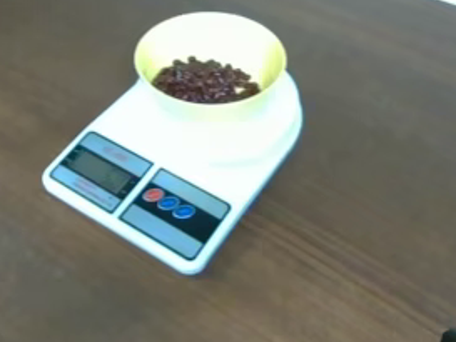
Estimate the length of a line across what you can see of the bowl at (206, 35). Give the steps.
Physical size: about 12.0 cm
Edge pixels: (136, 66), (284, 66)
Apparent size = 284 - 136 = 148 px
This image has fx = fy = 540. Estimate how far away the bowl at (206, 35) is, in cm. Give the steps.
Depth = focal length * physical size / apparent size = 540 * 12.0 / 148 = 43.8 cm
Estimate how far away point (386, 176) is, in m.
0.463
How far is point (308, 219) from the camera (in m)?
0.433
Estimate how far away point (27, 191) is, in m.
0.452
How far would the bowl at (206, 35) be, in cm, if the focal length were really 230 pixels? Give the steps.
Depth = focal length * physical size / apparent size = 230 * 12.0 / 148 = 18.6 cm
